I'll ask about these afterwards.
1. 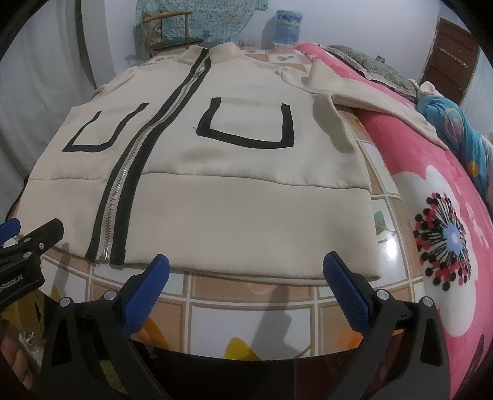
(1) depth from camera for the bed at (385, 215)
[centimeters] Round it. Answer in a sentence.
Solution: The estimated depth of the bed at (385, 215) from the camera is 16 centimeters.
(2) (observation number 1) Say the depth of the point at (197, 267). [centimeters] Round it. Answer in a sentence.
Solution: The point at (197, 267) sits 13 centimeters from the camera.
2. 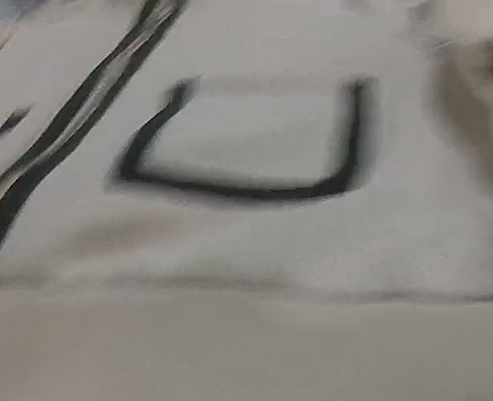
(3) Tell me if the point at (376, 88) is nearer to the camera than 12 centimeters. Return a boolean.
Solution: false
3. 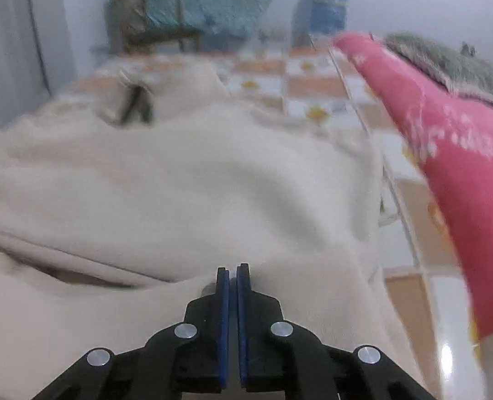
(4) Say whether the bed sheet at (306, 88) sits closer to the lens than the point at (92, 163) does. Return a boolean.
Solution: false
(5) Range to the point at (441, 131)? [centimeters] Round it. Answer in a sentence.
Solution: In camera coordinates, the point at (441, 131) has a depth of 27 centimeters.
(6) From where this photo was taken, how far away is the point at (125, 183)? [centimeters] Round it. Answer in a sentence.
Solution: The camera sees the point at (125, 183) at a depth of 22 centimeters.
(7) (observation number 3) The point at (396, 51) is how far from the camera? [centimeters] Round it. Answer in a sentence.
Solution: The depth of the point at (396, 51) is 53 centimeters.
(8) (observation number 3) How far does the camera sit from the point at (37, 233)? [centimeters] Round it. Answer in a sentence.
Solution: The depth of the point at (37, 233) is 16 centimeters.
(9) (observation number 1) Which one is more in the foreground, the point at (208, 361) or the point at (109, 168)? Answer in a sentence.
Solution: When the point at (208, 361) and the point at (109, 168) are compared by distance to the camera, the closer is the point at (208, 361).
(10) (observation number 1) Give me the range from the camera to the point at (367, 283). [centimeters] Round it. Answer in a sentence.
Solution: The point at (367, 283) appears at a camera distance of 7 centimeters.
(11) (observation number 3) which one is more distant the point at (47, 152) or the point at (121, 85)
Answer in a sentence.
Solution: Of the two, the point at (47, 152) and the point at (121, 85), the farther is the point at (121, 85).
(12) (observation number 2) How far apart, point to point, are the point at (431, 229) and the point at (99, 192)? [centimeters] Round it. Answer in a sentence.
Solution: From the point at (431, 229) to the point at (99, 192) it is 14 centimeters.
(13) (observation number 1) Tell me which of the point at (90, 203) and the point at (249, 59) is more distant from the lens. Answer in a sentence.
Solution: When the point at (90, 203) and the point at (249, 59) are compared by camera distance, the farther is the point at (249, 59).
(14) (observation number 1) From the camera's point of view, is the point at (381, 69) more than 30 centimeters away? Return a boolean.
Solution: true
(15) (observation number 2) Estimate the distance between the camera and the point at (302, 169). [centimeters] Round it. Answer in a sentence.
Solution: From the look of it, the point at (302, 169) is 21 centimeters from the camera.
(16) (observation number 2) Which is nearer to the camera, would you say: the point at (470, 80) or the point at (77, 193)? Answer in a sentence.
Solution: Of the point at (470, 80) and the point at (77, 193), the shallower in depth is the point at (77, 193).
